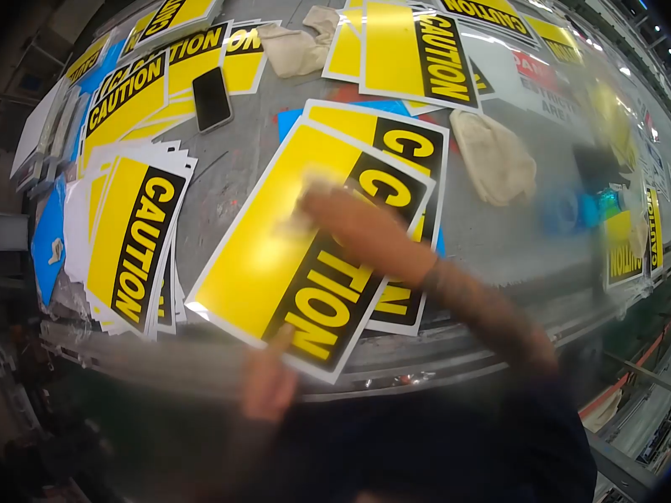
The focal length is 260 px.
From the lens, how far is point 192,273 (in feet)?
1.329

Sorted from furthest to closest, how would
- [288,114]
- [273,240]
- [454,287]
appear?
1. [288,114]
2. [273,240]
3. [454,287]

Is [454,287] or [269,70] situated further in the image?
[269,70]

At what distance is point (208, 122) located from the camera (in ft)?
1.316

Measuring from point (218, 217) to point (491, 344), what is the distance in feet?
1.568

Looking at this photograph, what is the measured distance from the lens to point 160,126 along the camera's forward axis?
40.8 centimetres

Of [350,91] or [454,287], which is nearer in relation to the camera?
[454,287]

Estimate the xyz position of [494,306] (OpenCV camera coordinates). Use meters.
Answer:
(0.213, 0.073, 0.293)

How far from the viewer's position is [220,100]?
1.296 ft

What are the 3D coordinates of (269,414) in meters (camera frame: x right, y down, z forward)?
(-0.088, 0.216, 0.283)

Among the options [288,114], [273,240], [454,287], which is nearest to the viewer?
[454,287]

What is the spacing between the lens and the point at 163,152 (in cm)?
40.5

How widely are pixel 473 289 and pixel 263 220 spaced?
31.0 centimetres

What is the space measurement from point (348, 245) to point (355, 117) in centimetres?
21.5

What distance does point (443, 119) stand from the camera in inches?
15.62

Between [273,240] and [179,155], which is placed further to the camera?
[179,155]

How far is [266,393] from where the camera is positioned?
0.289 m

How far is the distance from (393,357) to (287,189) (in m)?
0.312

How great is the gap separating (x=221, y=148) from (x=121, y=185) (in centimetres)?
25.4

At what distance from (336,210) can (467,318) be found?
22.5 centimetres

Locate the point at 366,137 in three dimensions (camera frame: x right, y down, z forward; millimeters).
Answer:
(49, -181, 381)

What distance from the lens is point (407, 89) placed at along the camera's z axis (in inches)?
15.58

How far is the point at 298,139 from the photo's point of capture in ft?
1.245
